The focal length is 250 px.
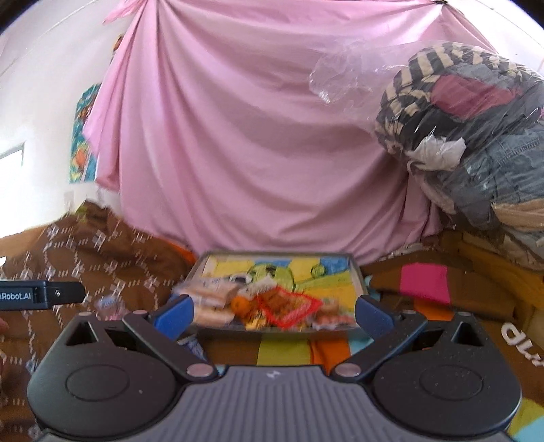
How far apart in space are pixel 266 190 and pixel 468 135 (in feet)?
1.455

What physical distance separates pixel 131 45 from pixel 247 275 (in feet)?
2.698

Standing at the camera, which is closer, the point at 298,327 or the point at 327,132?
the point at 298,327

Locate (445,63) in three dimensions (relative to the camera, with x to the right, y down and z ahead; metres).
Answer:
(0.283, -0.288, 0.271)

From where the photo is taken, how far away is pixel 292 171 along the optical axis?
59.2 centimetres

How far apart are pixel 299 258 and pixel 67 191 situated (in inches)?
35.07

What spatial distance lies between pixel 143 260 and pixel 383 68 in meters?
0.616

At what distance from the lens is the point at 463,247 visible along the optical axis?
0.501 m

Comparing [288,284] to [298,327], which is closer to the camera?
[298,327]

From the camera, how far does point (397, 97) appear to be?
349 millimetres

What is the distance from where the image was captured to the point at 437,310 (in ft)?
1.105

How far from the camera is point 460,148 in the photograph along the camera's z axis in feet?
0.986

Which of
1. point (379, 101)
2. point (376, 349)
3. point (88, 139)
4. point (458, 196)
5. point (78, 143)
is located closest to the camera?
point (376, 349)

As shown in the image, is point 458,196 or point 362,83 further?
point 362,83

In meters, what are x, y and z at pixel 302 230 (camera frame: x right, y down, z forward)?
(0.062, -0.014, 0.586)

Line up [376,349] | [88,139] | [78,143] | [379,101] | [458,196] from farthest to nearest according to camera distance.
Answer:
[78,143]
[88,139]
[379,101]
[458,196]
[376,349]

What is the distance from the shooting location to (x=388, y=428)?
0.035 m

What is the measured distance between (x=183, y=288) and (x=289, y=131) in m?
0.427

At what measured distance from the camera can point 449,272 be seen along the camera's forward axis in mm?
354

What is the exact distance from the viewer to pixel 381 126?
41.3 cm

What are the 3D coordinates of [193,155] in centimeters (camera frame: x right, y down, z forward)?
(-20.7, -20.6, 59.2)

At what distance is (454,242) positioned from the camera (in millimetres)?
528

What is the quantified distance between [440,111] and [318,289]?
404 mm
